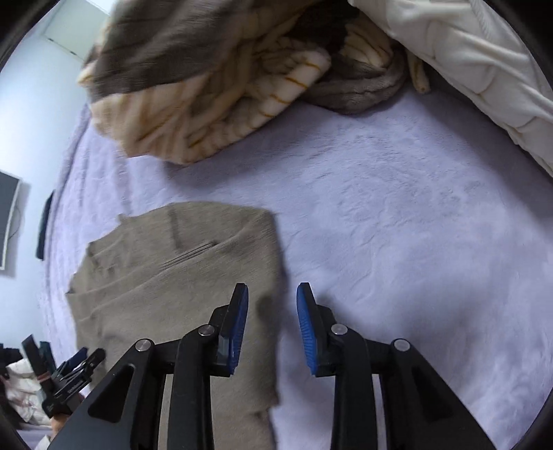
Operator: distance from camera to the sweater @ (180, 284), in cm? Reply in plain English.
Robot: The sweater @ (180, 284) lies at roughly 17.2cm from the camera.
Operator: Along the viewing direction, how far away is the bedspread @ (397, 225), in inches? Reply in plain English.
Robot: The distance from the camera to the bedspread @ (397, 225) is 5.2in.
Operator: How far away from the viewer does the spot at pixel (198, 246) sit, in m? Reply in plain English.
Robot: In camera coordinates, the spot at pixel (198, 246) has a depth of 0.174m.
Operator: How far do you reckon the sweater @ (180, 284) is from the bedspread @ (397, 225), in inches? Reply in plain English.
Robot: The real-world distance between the sweater @ (180, 284) and the bedspread @ (397, 225) is approximately 7.2in.
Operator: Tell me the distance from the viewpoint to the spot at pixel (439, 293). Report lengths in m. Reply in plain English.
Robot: The spot at pixel (439, 293) has a depth from the camera of 0.109m.
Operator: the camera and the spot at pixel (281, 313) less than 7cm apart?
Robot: no
